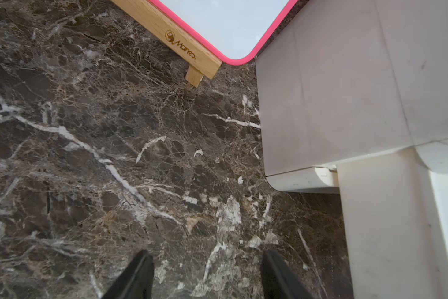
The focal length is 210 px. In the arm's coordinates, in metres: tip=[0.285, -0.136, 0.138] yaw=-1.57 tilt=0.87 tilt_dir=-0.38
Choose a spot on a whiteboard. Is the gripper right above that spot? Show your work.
Whiteboard: at (229, 1)
Spot straight below the gripper: (157, 237)
Gap right in the image ≈ 0.034 m
Gap up in the image ≈ 0.195 m
Image right, in the arm's axes = (cos(yaw), sin(yaw)) = (cos(-1.57), sin(-1.57)) = (0.001, -1.000)
Image up, in the arm's axes = (-sin(yaw), cos(yaw)) = (1.000, 0.001)
Move = gap right · image right + gap up · image up = 0.034 · (0.001, -1.000) + 0.195 · (1.000, 0.001) = (0.195, -0.034) m
Target = tip + move = (0.285, -0.136) + (0.195, -0.034) = (0.480, -0.170) m
Length of the move = √(0.195² + (-0.034)²) = 0.198 m
Lined up (within 0.02 m)? 0.198 ≥ 0.02, so no
